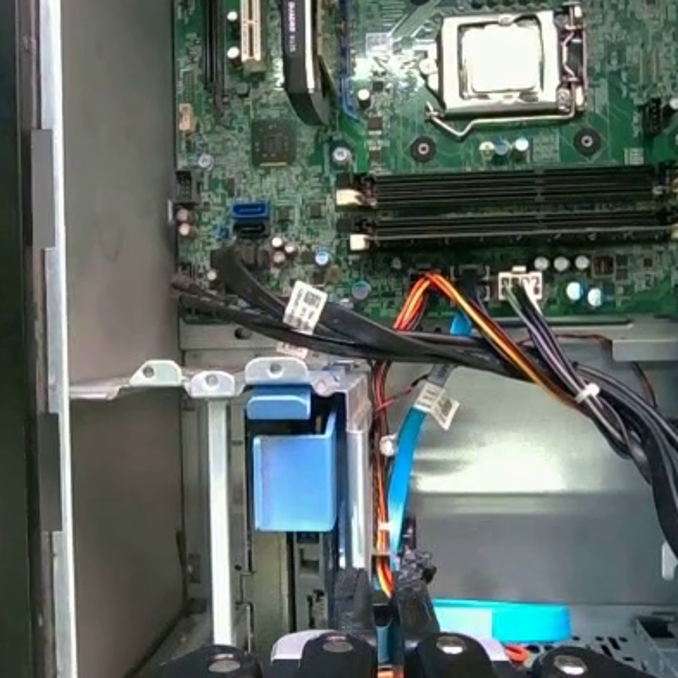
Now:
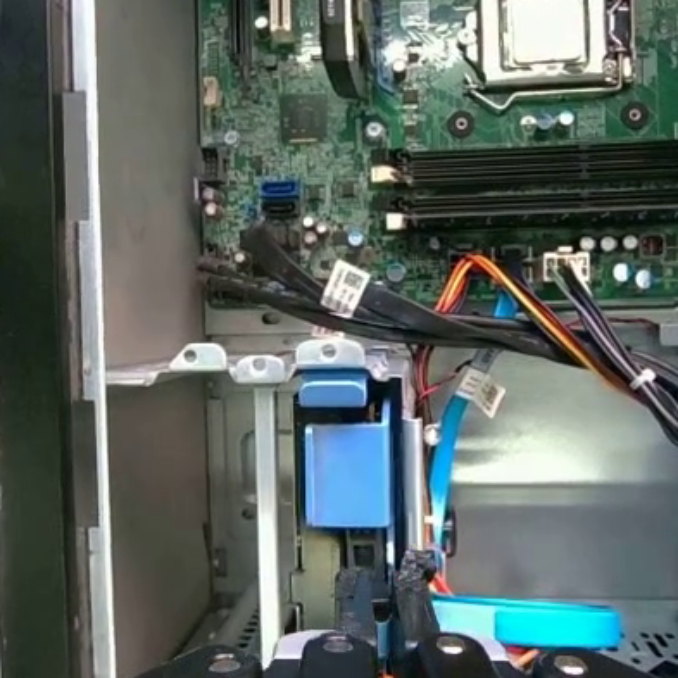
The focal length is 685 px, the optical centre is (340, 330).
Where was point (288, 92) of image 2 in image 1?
[259, 118]
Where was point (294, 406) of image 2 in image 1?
[244, 418]
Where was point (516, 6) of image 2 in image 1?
[475, 38]
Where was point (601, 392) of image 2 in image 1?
[552, 405]
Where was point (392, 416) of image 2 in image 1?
[337, 428]
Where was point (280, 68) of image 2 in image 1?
[251, 95]
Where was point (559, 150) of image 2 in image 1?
[516, 175]
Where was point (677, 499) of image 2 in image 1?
[631, 508]
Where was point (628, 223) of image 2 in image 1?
[580, 244]
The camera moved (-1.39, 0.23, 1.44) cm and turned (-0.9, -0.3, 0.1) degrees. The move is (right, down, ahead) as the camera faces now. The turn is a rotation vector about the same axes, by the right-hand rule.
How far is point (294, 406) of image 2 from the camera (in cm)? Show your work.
Match in image 1: (244, 418)
Lens distortion: small
Corrected for the turn = (244, 418) rotated by (0.9, 0.3, -0.1) degrees = (248, 407)
Disparity in x = 248 − 294 = -46 px
Pixels from centre = 248 − 340 = -92 px
Depth = (focal length × move right − pixels from centre × move ahead) / disparity = (685 × (-1.39) − (-92) × 1.44) / (-46) = (-952.15 − (-132.48)) / (-46) = -819.67 / (-46) = 17.8 cm
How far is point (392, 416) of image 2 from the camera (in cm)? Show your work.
Match in image 1: (337, 428)
Lens distortion: small
Corrected for the turn = (337, 428) rotated by (0.9, 0.3, -0.1) degrees = (341, 417)
Disparity in x = 341 − 392 = -51 px
Pixels from centre = 341 − 340 = 1 px
Depth = (focal length × move right − pixels from centre × move ahead) / disparity = (685 × (-1.39) − 1 × 1.44) / (-51) = (-952.15 − 1.44) / (-51) = -953.59 / (-51) = 18.7 cm
